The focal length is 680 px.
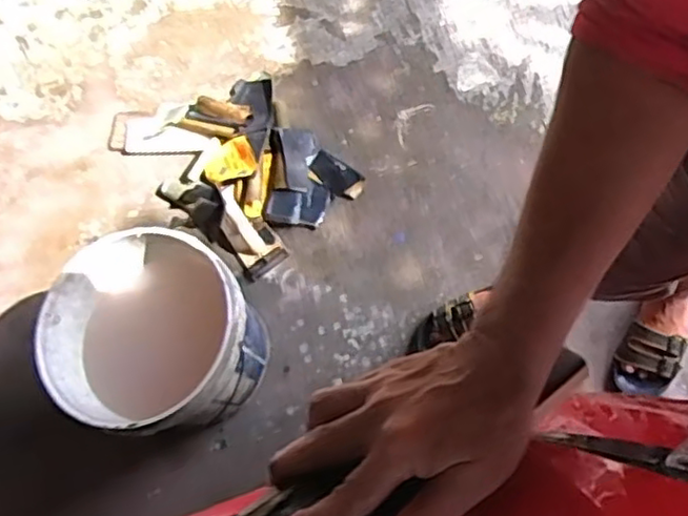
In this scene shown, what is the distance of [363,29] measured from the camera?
5.011ft

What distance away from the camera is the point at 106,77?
158.0cm

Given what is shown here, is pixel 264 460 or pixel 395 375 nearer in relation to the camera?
pixel 395 375

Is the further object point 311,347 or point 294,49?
point 294,49

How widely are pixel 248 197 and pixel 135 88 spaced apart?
0.396 meters

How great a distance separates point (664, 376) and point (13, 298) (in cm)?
127.1

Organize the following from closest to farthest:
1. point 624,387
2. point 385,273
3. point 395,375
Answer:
point 395,375, point 624,387, point 385,273

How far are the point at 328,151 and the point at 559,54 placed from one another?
560mm

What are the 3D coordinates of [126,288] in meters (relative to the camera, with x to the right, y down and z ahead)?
(-0.368, 0.049, 1.224)

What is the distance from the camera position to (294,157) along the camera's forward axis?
4.711ft

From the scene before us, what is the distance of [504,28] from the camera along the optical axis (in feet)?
4.857

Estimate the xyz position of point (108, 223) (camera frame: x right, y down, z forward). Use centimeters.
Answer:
(-48.5, -7.6, 148.2)

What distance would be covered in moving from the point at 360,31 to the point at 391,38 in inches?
2.98

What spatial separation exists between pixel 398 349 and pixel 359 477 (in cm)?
94.3

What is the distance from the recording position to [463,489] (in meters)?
0.372

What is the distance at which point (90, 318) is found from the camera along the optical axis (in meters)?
1.195

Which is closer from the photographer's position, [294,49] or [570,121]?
[570,121]

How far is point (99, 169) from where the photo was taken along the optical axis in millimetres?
1525

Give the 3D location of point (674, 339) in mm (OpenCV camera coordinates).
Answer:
(602, 150, 1208)

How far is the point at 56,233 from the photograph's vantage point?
147.6 cm

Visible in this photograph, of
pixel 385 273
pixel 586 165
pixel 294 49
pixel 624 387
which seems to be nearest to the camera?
pixel 586 165

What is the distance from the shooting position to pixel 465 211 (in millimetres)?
1383

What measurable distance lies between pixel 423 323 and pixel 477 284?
133 mm
